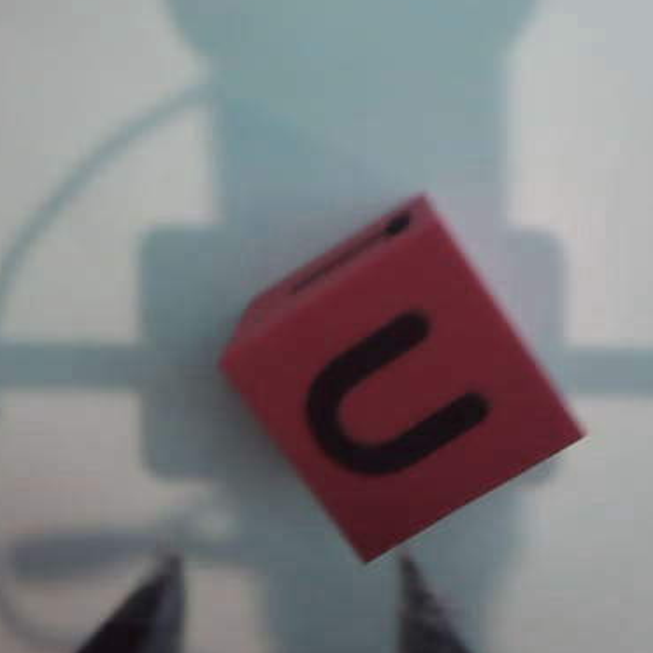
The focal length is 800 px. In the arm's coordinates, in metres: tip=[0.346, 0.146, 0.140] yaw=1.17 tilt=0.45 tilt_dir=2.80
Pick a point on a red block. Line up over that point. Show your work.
Red block: pixel (378, 362)
Spot straight below the gripper: (329, 429)
Offset right in the image ~ 0.008 m
Offset up in the image ~ 0.013 m
Image right, in the arm's axes = (cos(yaw), sin(yaw)) = (cos(1.17), sin(1.17)) = (0.390, 0.921)
Image up, in the arm's axes = (-sin(yaw), cos(yaw)) = (-0.921, 0.390)
Move = offset right * image right + offset up * image up = 0.008 * (0.390, 0.921) + 0.013 * (-0.921, 0.390) = (-0.009, 0.012) m
Target = tip + move = (0.346, 0.146) + (-0.009, 0.012) = (0.337, 0.158) m
Distance to move = sqrt((-0.009)**2 + 0.012**2) = 0.015 m
Already lined up (within 0.02 m)? 0.015 < 0.02, so yes
